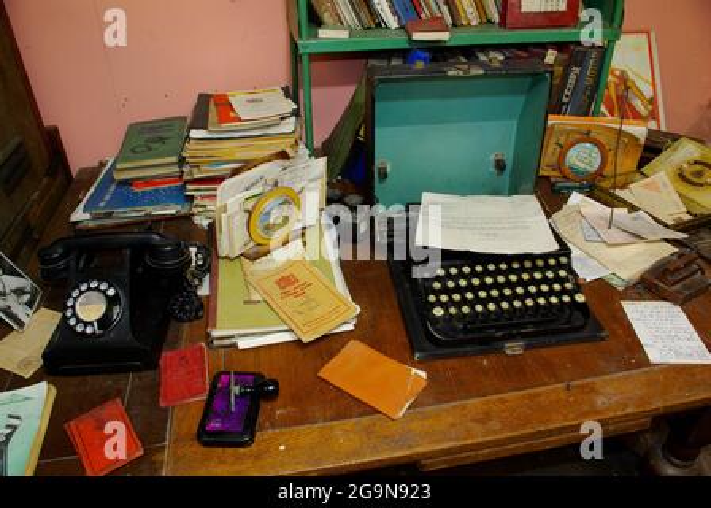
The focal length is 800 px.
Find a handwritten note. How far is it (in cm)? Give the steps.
Position in the image: (484, 224)
Endpoints: (419, 219), (549, 229)
Apparent size = √((549 - 419)² + (229 - 219)²) = 130 px
Physical size ≈ 20.6 cm
Distance from the camera = focal length · physical size / apparent size = 800 · 20.6 / 130 = 126.8 cm
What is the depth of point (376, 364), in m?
1.101
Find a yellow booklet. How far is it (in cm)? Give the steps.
Position in the image: (303, 299)
Endpoints: (256, 273), (343, 323)
Apparent size = √((343 - 256)² + (323 - 273)²) = 100 px
Physical size ≈ 14.7 cm
Distance from the camera = focal length · physical size / apparent size = 800 · 14.7 / 100 = 117.6 cm
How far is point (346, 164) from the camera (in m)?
1.459
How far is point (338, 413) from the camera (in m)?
1.041
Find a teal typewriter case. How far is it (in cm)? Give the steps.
Position in the image: (456, 129)
Endpoints: (368, 143), (545, 115)
Apparent size = √((545 - 368)² + (143 - 115)²) = 179 px
Physical size ≈ 30.7 cm
Distance from the camera = focal length · physical size / apparent size = 800 · 30.7 / 179 = 137.2 cm
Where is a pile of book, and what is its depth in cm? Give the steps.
Position in the image: (235, 138)
Endpoints: (186, 183), (288, 91)
Apparent size = √((288 - 186)² + (183 - 91)²) = 137 px
Physical size ≈ 22.7 cm
Distance from the camera = focal length · physical size / apparent size = 800 · 22.7 / 137 = 132.6 cm
